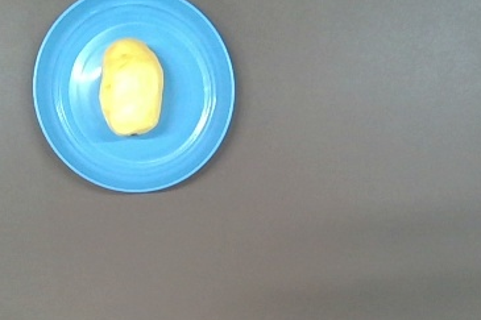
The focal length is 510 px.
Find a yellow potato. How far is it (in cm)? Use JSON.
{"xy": [133, 77], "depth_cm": 47.1}
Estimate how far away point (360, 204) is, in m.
0.550
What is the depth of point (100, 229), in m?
0.552
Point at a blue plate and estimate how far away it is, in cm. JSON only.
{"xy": [148, 162], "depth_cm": 53.0}
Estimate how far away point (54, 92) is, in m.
0.510
